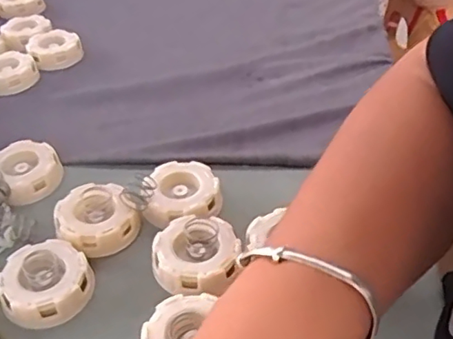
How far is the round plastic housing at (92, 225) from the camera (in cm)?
41.8
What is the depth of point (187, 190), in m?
0.42
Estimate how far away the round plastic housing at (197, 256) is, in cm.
38.3
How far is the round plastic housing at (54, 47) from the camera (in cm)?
64.4
